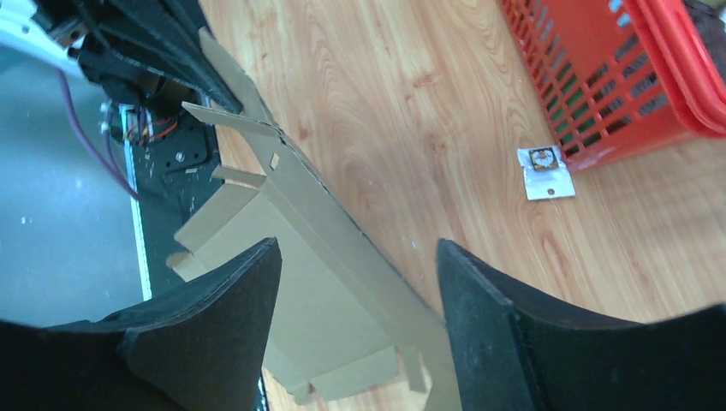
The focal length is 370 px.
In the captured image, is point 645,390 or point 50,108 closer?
point 645,390

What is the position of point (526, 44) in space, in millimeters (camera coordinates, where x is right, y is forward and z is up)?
(194, 424, 184)

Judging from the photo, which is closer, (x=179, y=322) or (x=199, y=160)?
(x=179, y=322)

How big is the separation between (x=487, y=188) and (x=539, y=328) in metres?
0.394

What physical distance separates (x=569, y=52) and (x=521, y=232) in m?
0.193

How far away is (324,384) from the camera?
40.7cm

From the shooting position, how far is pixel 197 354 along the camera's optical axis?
0.241 feet

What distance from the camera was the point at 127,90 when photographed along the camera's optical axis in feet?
1.252

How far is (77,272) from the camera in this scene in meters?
0.474

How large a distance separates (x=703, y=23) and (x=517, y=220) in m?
0.230

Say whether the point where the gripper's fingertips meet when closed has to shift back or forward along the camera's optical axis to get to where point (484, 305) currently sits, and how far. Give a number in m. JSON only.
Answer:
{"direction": "back", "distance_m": 0.058}

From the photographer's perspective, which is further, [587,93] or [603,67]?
[587,93]

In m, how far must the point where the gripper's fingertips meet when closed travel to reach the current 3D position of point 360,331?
0.235

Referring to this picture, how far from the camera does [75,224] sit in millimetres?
488

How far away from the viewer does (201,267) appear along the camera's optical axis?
0.375 metres

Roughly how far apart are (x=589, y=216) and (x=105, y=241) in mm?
600

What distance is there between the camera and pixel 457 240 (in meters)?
0.429

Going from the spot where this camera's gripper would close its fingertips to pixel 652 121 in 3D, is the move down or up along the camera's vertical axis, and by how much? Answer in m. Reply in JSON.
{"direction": "up", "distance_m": 0.075}

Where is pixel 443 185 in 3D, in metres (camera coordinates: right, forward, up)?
(0.101, 0.443, 0.022)

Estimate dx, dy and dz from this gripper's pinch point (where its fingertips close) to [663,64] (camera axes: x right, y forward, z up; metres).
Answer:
(0.186, 0.066, 0.100)

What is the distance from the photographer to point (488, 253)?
0.422 metres

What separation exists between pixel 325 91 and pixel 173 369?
45.7cm

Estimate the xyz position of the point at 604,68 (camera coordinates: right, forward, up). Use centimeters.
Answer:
(19.8, 29.3, 10.9)

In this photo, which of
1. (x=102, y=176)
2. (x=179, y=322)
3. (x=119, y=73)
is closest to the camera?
(x=179, y=322)

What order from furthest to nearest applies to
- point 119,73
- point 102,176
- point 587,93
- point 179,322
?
1. point 102,176
2. point 119,73
3. point 587,93
4. point 179,322

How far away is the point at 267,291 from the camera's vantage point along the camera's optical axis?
127 millimetres

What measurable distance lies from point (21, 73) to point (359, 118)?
0.520m
